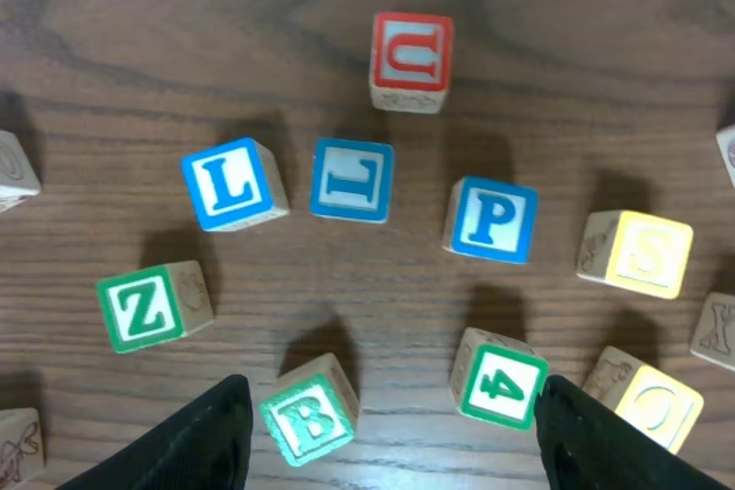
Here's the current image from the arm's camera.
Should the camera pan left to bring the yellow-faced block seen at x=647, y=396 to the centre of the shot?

no

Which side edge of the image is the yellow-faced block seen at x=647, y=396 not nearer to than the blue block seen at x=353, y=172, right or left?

left

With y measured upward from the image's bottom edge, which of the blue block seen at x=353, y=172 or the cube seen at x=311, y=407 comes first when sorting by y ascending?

the cube

